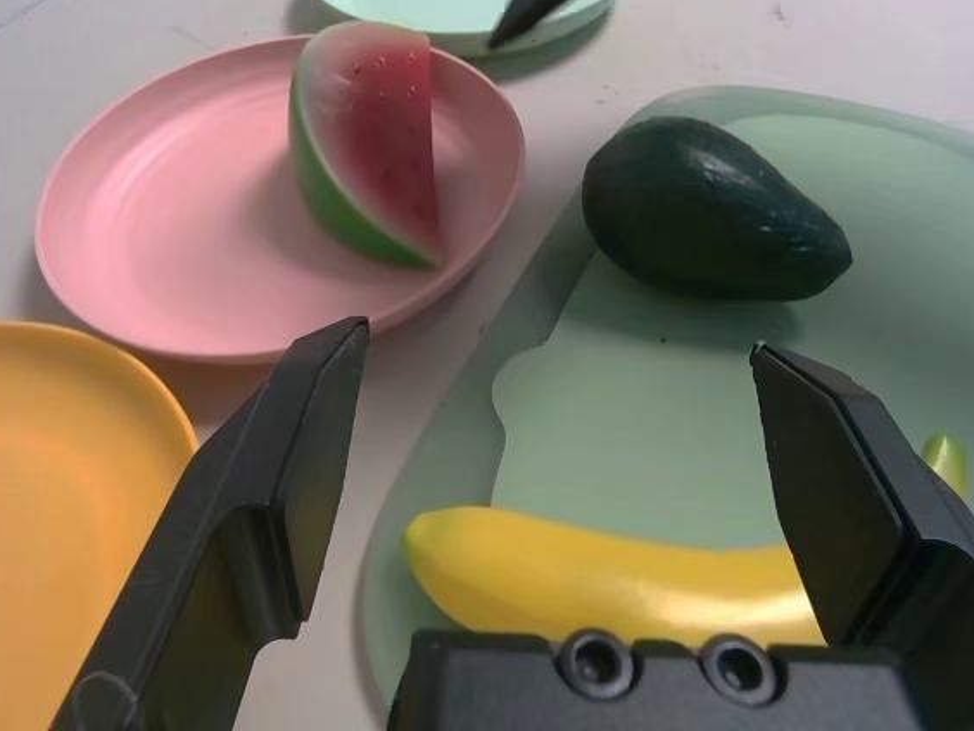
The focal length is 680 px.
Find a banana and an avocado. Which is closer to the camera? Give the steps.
Banana: pixel (501, 571), depth ≈ 16.6 cm
Avocado: pixel (689, 211), depth ≈ 23.1 cm
Compare the depths: 16.6 < 23.1
Closer: banana
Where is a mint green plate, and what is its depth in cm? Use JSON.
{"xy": [617, 384], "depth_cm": 24.3}
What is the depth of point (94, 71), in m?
0.381
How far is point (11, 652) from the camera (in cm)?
19.6
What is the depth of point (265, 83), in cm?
34.6
